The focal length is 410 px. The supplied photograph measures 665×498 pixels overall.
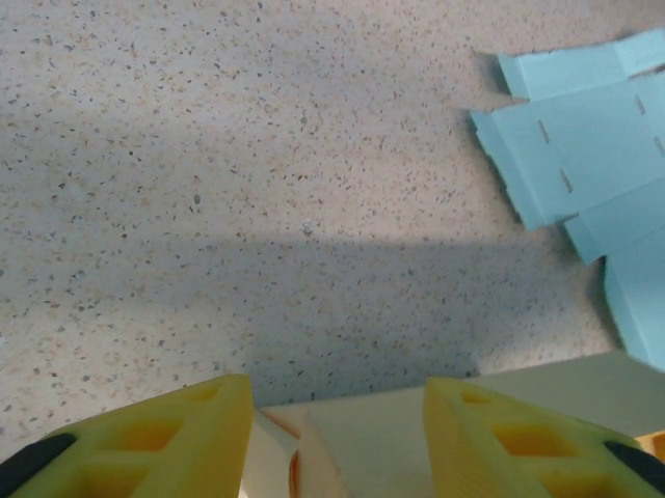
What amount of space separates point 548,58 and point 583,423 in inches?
14.82

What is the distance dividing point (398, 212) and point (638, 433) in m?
0.168

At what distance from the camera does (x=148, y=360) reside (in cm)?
19.6

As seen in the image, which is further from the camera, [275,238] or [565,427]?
[275,238]

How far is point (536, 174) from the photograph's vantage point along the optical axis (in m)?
0.317

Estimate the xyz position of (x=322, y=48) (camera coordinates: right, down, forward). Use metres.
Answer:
(-0.007, -0.136, 0.273)

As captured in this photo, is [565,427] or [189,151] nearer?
[565,427]

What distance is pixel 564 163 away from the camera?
1.090ft

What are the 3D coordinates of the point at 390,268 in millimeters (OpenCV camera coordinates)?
(36, 12, 254)

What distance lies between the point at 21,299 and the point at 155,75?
13.7 cm

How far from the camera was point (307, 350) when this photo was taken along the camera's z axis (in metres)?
0.224

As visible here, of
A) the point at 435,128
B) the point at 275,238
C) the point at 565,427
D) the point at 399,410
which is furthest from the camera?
the point at 435,128

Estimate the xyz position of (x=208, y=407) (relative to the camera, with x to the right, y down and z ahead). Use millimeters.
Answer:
(-23, 29, 74)

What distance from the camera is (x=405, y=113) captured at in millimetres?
286

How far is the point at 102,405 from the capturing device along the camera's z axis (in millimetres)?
185

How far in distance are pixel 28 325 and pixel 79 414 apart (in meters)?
0.047

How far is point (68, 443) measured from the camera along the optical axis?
6.2cm

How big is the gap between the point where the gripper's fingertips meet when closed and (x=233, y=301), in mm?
135

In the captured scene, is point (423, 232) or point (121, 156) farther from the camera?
point (423, 232)

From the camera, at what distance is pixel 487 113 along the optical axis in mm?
314

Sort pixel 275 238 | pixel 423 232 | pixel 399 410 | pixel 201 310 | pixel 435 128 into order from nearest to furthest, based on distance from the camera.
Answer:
1. pixel 399 410
2. pixel 201 310
3. pixel 275 238
4. pixel 423 232
5. pixel 435 128

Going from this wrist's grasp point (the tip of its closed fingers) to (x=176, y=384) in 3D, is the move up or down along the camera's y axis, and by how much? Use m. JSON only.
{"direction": "down", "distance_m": 0.033}

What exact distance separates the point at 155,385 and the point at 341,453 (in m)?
0.120

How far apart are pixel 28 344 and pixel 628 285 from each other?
15.76 inches

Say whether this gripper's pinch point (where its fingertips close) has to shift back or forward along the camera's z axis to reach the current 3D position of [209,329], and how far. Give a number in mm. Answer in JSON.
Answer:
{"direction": "forward", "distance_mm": 116}

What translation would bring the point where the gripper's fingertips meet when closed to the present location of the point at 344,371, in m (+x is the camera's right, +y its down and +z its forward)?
(0.005, 0.036, 0.135)

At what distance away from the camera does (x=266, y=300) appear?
0.222 metres
